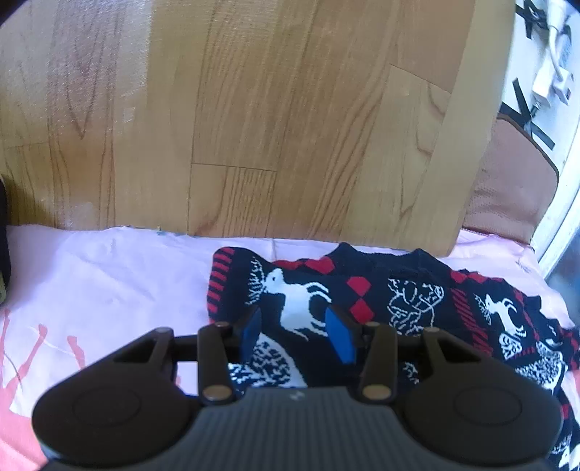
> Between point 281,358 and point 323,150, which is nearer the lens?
Point 281,358
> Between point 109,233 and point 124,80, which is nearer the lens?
Point 124,80
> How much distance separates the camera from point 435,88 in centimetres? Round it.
24 centimetres
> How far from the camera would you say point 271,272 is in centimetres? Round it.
22 centimetres
